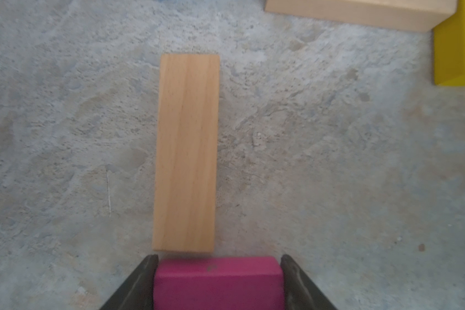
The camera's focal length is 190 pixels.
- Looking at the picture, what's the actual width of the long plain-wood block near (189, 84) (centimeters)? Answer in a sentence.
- Measured across, the long plain-wood block near (189, 84) comes to 2.9 cm.
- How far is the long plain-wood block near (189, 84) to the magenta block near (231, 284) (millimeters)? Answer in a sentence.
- The 3D distance between the long plain-wood block near (189, 84) and the magenta block near (231, 284) comes to 87 mm.
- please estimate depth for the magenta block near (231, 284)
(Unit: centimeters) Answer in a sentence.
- Along the camera's viewing axis, the magenta block near (231, 284) is 8.1 cm out.
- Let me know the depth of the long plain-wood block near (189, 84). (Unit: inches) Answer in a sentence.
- The camera is separated from the long plain-wood block near (189, 84) by 3.6 in.
